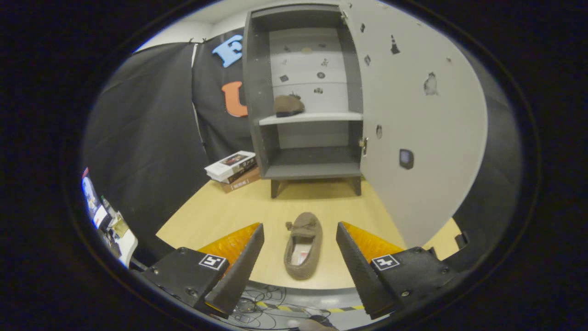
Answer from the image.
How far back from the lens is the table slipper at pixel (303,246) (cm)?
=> around 31.4 cm
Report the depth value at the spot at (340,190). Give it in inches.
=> around 23.1 in
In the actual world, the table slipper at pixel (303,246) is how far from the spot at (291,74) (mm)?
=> around 778 mm
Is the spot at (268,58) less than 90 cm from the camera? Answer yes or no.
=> yes
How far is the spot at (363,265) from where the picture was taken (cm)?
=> around 6.7 cm
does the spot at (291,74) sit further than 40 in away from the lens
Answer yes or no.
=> no
